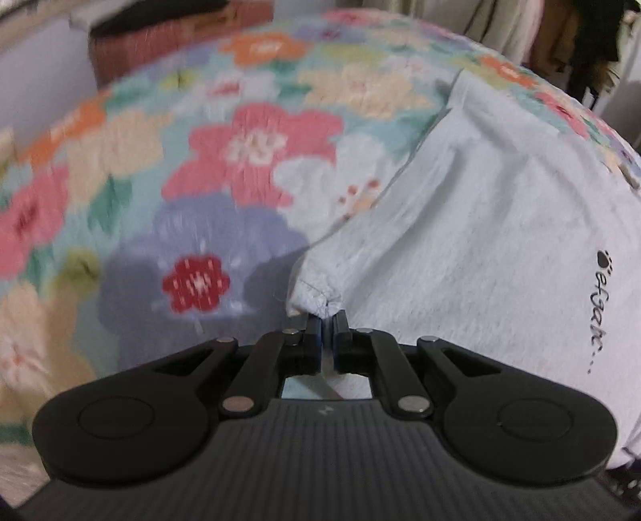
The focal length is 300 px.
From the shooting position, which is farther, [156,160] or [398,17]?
[398,17]

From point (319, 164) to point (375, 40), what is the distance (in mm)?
442

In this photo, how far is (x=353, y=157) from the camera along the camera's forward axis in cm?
26.8

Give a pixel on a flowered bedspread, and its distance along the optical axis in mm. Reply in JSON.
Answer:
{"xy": [256, 140], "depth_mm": 276}

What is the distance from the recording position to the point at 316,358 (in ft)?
0.325

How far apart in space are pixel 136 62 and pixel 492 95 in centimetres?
62.3

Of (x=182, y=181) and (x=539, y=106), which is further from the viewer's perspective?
(x=539, y=106)

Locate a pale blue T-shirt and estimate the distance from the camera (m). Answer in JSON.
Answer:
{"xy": [480, 224], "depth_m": 0.227}

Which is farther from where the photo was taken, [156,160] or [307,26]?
[307,26]

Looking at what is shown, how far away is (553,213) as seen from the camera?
0.247m

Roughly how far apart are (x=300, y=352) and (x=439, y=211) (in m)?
0.177

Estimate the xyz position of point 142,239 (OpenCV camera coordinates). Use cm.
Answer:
(-14.4, -0.8, 20.7)

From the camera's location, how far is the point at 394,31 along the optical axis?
0.567 meters

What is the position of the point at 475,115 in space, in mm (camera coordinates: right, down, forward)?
(197, -173, 326)

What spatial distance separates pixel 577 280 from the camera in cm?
20.3

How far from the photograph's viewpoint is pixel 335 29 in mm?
533

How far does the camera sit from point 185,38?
0.462 metres

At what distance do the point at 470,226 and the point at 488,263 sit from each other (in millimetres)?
35

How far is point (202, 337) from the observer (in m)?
0.172
